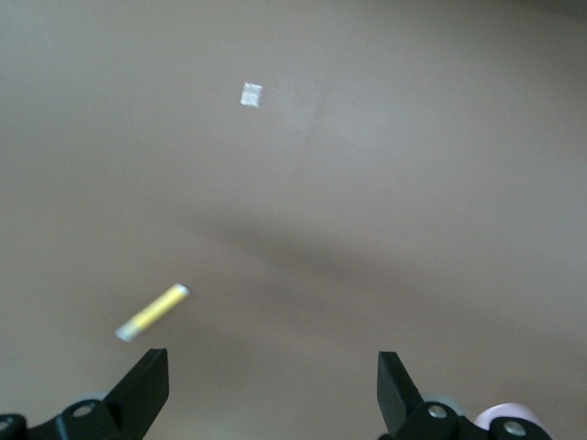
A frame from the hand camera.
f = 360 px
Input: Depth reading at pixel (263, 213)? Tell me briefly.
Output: Estimated at 50.9 centimetres.
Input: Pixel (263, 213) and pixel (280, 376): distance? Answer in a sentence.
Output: They're about 25.4 centimetres apart.
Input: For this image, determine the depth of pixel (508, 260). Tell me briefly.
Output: Roughly 49.1 centimetres.
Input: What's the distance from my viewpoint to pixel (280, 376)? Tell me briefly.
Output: Around 54.5 centimetres.
